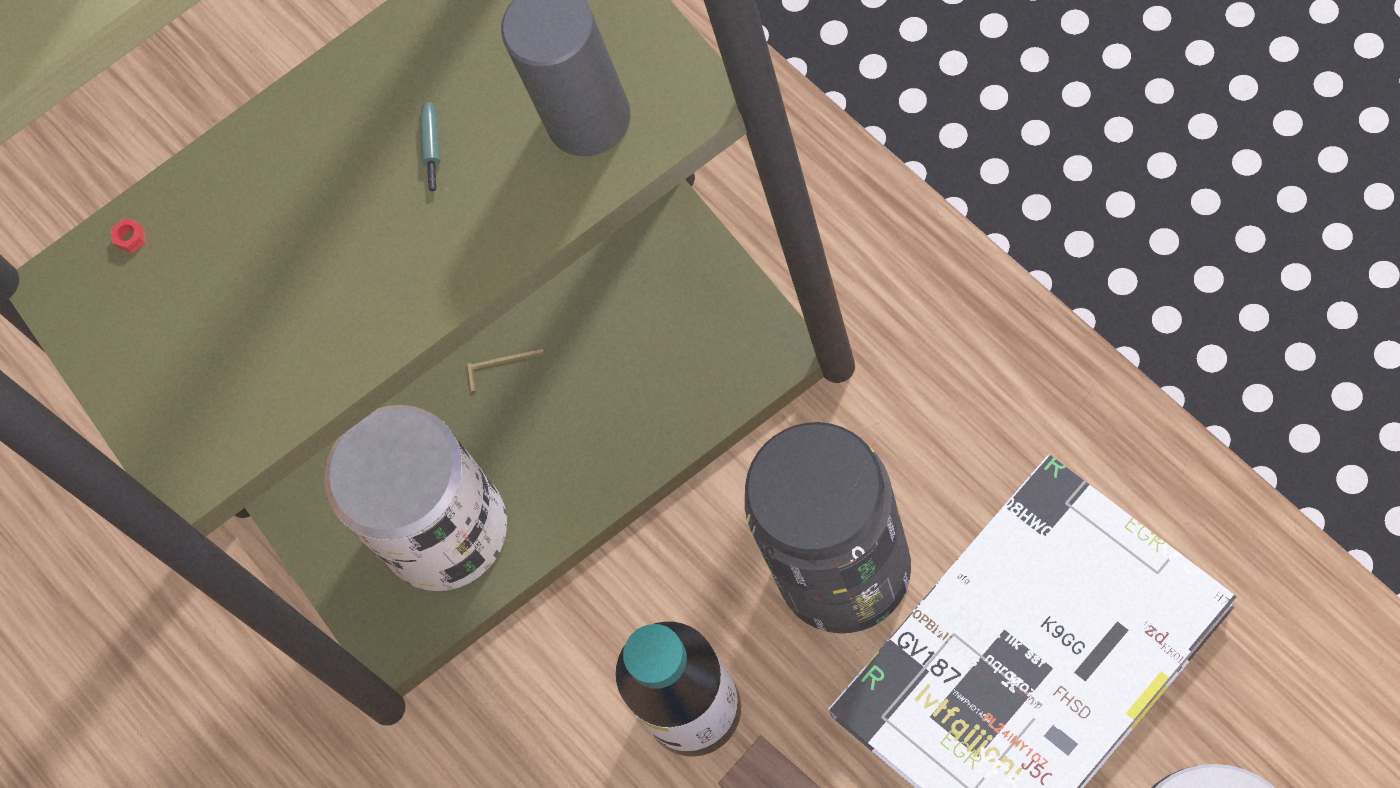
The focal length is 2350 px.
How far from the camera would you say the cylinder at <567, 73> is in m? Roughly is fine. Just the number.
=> 1.0
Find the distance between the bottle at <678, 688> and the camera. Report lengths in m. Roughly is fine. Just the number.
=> 1.2
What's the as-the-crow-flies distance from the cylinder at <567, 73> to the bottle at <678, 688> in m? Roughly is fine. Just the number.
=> 0.4
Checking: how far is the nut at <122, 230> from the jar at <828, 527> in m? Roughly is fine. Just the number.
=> 0.4
